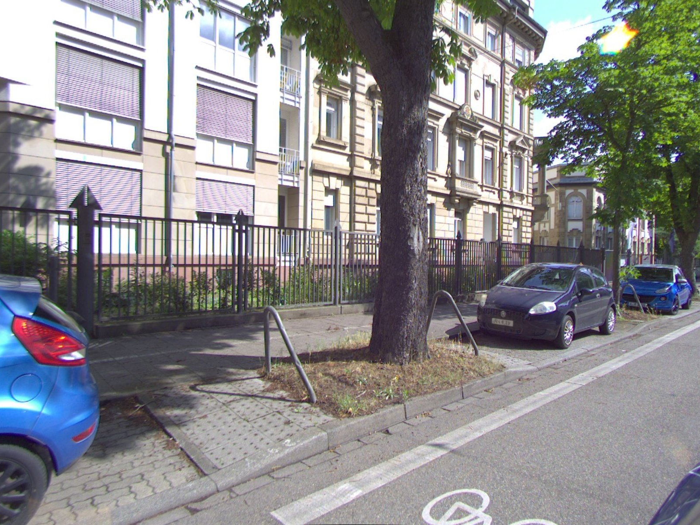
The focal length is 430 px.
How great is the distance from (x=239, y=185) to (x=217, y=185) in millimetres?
804

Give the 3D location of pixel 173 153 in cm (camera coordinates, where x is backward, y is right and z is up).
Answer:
(-1355, -549, 326)

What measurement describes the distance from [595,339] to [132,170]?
12.7 meters

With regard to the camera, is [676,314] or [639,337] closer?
[639,337]

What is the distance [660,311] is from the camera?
44.4 feet

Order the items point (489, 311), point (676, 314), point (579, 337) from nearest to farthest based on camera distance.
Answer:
point (489, 311)
point (579, 337)
point (676, 314)

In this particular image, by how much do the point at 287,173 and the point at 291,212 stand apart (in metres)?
1.49

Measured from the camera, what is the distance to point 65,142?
11658 mm

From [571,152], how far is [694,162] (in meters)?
6.66

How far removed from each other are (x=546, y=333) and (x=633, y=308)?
680 cm

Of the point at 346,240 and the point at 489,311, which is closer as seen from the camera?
the point at 489,311

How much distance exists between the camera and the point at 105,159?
12304 mm

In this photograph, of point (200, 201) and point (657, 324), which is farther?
point (200, 201)

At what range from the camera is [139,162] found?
12.9 m

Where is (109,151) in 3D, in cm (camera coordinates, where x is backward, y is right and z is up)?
(-1235, -683, 302)

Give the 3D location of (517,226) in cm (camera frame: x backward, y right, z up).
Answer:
(-2874, 1111, 231)

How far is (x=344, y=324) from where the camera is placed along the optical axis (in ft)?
29.0

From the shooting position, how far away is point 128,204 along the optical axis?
502 inches

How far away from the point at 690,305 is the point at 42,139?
20278mm

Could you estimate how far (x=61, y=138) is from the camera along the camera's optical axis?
11554 millimetres

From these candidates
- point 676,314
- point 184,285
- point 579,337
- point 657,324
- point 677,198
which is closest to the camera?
point 579,337

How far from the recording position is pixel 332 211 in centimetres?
1852

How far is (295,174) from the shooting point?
16661 mm
